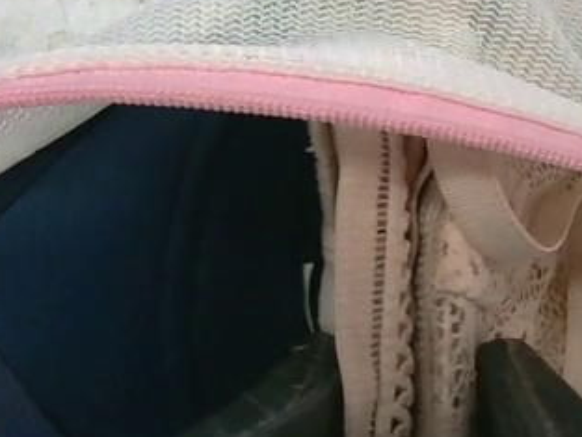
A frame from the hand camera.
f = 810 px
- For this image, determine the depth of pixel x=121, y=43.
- Maybe 0.111 meters.
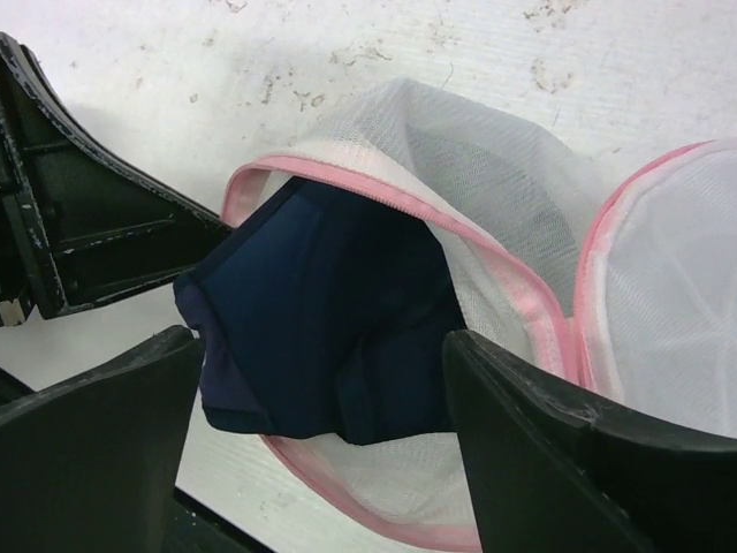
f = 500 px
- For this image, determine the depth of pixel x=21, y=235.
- Maybe 0.164 meters.
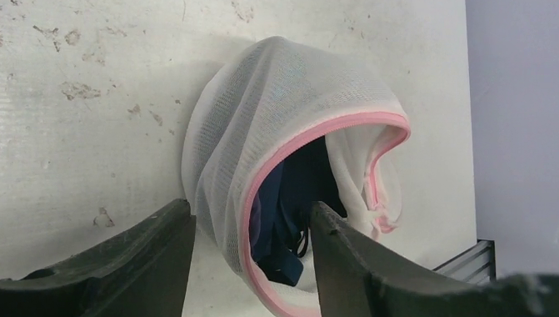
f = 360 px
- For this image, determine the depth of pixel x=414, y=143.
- Maybe 0.502 meters.
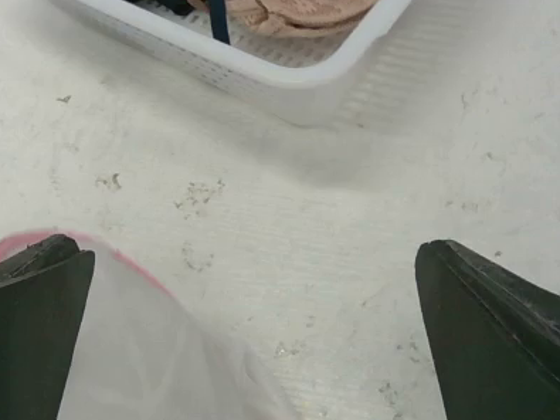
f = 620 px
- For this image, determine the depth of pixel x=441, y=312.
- Maybe 0.134 meters.
